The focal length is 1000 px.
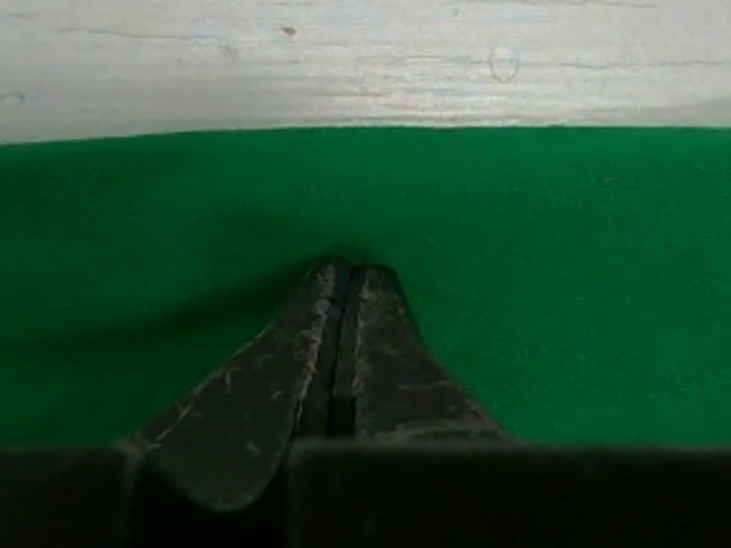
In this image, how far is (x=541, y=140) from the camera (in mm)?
155

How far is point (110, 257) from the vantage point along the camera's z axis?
14.3 centimetres

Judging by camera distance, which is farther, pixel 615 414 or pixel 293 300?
pixel 615 414

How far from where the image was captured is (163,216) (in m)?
0.144

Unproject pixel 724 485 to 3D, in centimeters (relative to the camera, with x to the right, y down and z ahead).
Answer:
(1.2, 0.7, 3.5)

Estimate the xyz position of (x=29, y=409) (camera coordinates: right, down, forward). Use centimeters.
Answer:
(-4.7, 1.9, 14.4)

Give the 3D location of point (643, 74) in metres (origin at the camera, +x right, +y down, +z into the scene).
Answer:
(0.045, -0.032, 0.159)

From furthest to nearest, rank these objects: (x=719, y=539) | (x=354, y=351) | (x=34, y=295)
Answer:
(x=34, y=295) > (x=354, y=351) > (x=719, y=539)

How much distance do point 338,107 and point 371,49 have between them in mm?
10

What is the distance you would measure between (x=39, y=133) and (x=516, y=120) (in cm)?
7.3

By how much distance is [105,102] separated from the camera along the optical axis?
14.7 cm

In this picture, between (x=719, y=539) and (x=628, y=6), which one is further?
(x=628, y=6)

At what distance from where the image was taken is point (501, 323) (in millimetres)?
154

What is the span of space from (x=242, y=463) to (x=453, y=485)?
45mm

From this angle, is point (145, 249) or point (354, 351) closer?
point (354, 351)

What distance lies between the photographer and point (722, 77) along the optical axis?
16.1cm

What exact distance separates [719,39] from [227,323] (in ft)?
0.301

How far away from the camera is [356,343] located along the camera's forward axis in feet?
0.358

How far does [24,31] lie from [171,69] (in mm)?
22

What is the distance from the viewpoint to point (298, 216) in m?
0.148

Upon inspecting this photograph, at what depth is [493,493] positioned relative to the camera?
1.37 inches

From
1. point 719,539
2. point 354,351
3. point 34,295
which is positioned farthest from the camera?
point 34,295

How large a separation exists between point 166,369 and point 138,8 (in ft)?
0.175
